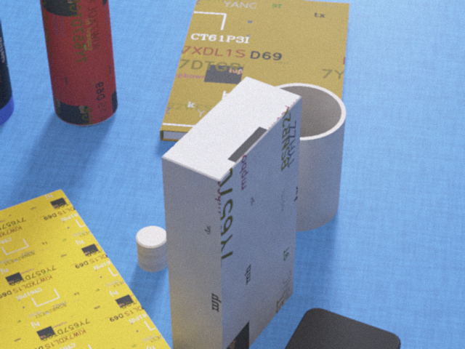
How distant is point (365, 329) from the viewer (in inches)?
29.19

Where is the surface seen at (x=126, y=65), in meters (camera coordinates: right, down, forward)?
(-0.094, -0.097, 0.988)

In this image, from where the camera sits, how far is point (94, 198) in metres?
0.853

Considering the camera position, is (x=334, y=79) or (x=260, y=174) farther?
(x=334, y=79)

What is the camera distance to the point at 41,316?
0.743 meters

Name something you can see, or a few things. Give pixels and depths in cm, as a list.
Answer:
- book (254, 52): 98.3 cm

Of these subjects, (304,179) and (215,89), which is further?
(215,89)

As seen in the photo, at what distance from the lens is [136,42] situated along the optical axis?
1015 millimetres

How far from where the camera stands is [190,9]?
1.058m

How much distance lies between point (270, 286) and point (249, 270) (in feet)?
0.154

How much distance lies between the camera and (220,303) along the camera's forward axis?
672 millimetres

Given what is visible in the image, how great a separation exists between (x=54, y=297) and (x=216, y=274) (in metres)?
0.151

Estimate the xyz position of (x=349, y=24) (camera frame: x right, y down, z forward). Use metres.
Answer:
(0.109, -0.140, 1.037)

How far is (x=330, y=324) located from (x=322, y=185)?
10.9cm

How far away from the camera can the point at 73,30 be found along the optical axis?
85.4cm

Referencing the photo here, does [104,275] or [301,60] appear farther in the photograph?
[301,60]

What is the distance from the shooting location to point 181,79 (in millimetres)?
952

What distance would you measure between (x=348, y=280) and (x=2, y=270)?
9.54 inches
